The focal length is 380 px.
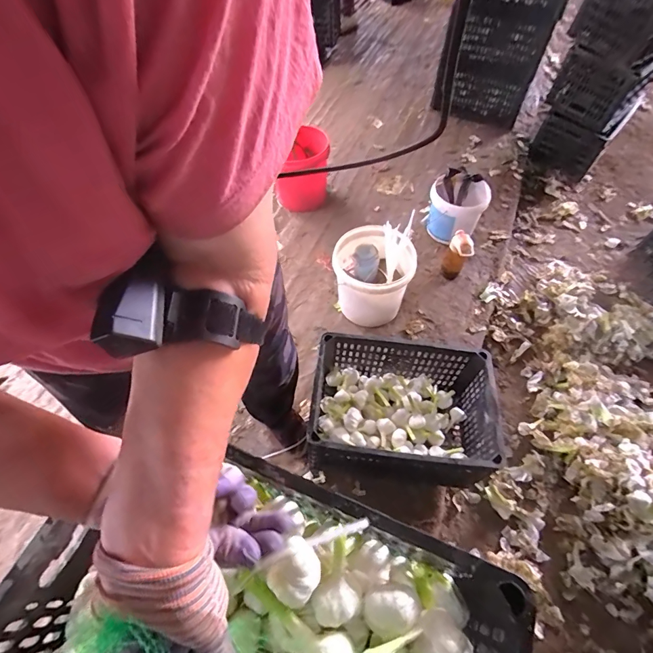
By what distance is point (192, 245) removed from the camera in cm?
25.6

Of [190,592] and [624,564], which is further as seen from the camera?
[624,564]

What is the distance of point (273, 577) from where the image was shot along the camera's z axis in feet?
1.114

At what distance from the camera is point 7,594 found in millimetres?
338

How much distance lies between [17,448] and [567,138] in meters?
1.914

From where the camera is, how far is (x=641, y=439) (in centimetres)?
107.1

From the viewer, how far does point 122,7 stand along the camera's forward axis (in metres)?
0.125

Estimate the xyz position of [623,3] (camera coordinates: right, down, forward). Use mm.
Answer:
(871, -947, 1123)

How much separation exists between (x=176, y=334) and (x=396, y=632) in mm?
312

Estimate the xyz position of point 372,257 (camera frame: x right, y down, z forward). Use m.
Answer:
(0.144, -0.213, 1.185)

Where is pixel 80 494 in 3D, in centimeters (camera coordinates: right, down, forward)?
(-18.5, 12.6, 28.8)

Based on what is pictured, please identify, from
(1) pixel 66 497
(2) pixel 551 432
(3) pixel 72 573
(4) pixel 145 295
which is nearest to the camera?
(4) pixel 145 295

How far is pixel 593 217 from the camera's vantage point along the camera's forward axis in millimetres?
1596

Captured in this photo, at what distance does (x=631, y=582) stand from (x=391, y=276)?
0.980 meters

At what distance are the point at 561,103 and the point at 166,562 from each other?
1839mm

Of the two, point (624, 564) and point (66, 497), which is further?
point (624, 564)

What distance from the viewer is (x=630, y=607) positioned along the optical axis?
918 mm

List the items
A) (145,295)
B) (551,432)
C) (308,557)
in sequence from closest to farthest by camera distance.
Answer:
(145,295) < (308,557) < (551,432)

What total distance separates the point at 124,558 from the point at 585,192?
1947 millimetres

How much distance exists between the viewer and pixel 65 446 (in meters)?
0.297

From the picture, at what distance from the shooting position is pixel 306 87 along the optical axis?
0.233 meters

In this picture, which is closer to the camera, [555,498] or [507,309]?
[555,498]

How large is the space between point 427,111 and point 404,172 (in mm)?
334
